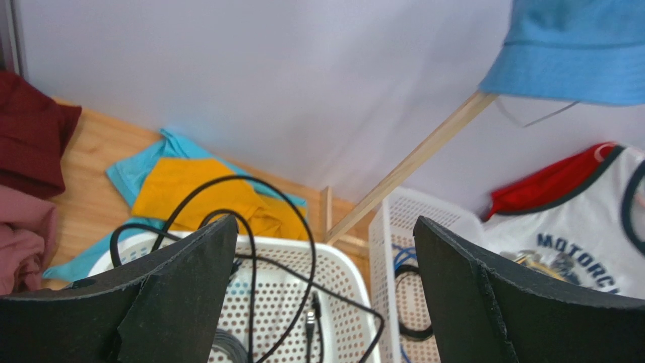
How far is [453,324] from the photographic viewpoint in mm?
103

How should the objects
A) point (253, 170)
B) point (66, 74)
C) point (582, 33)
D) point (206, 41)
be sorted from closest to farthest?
point (582, 33)
point (206, 41)
point (66, 74)
point (253, 170)

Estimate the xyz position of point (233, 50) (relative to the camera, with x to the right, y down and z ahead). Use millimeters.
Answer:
(-142, -203, 493)

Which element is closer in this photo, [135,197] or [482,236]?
[135,197]

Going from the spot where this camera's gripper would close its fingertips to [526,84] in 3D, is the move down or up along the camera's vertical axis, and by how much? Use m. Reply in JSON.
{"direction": "up", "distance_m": 0.113}

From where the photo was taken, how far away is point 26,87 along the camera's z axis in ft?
1.559

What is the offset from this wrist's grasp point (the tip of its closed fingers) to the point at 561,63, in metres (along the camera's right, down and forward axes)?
(0.214, -0.129, 0.146)

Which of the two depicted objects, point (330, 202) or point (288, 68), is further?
point (330, 202)

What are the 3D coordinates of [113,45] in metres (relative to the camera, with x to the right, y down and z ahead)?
(-0.318, -0.208, 0.482)

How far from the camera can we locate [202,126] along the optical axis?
1.950 ft

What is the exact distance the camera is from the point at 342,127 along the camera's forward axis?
0.606 m

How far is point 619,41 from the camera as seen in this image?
0.286 meters

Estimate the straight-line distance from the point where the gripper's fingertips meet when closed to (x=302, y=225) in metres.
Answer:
0.439

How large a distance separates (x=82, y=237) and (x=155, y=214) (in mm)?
93

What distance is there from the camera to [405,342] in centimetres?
58.5

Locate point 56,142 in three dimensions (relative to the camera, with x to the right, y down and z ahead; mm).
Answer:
(-369, -58, 441)

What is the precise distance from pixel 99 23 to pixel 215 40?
0.527 feet

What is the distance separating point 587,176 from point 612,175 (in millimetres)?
39

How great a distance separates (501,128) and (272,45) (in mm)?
442

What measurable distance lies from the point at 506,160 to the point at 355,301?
1.444 ft

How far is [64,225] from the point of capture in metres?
0.435

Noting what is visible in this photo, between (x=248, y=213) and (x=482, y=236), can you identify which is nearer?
(x=248, y=213)

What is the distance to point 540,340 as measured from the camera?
61mm

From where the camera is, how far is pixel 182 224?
0.476m

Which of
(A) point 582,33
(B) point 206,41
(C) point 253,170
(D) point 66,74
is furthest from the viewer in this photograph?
(C) point 253,170

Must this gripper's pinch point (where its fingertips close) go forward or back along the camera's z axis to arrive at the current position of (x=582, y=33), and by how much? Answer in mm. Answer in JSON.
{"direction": "forward", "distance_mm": 143}

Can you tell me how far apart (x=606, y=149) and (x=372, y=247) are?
490mm
